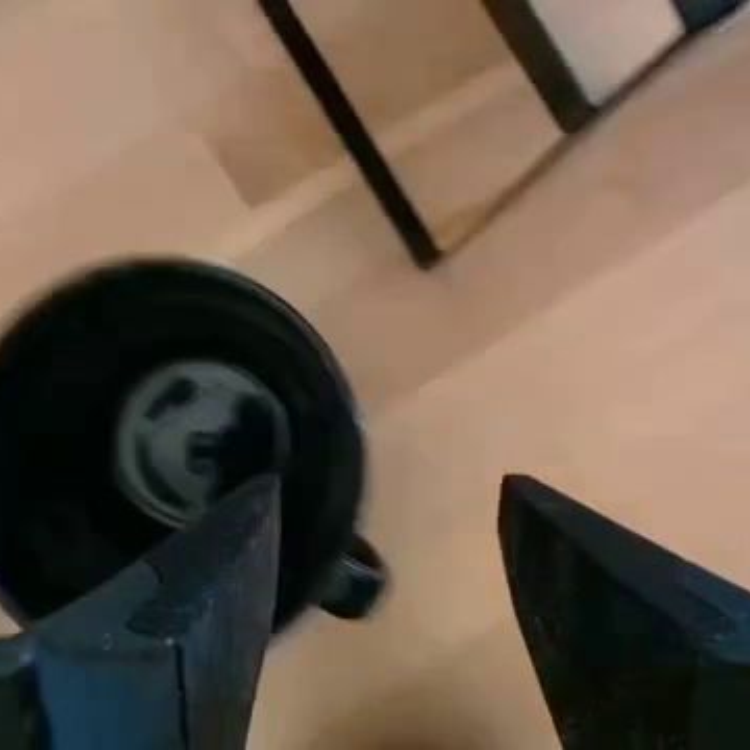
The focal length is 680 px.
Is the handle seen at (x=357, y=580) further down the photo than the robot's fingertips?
Yep
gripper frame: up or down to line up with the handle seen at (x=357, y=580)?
Down
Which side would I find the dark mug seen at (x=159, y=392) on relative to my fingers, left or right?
Left
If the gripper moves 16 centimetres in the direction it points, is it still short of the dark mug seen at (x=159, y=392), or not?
Nope
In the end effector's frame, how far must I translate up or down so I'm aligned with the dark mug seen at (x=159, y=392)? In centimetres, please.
Down by 2.9 centimetres
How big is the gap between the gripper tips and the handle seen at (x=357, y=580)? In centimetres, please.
15.3 centimetres
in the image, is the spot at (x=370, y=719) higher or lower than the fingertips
Lower
